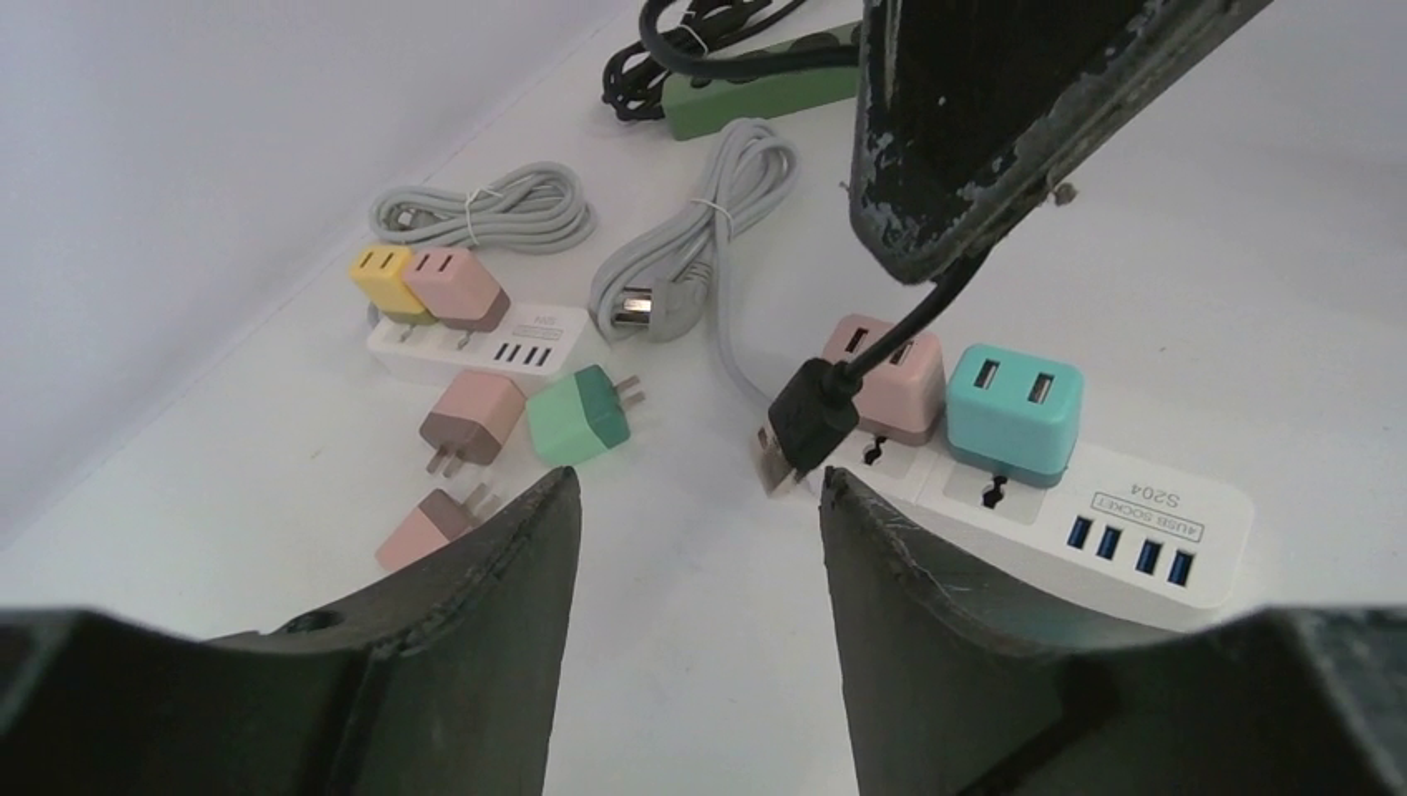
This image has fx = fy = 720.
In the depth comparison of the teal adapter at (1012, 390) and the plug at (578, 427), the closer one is the teal adapter.
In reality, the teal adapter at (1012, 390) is 4.3 centimeters wide.
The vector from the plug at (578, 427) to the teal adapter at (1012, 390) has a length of 20.6 centimeters.
